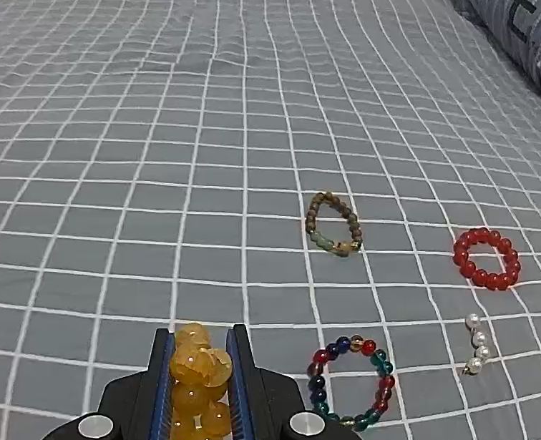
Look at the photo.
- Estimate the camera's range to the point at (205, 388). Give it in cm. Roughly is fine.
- 10 cm
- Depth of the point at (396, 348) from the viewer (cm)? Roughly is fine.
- 29 cm
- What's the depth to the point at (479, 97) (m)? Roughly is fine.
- 0.70 m
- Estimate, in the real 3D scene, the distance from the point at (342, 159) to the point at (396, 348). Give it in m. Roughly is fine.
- 0.23 m
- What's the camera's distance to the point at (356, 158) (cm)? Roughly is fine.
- 47 cm
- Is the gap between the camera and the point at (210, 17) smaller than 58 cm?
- No
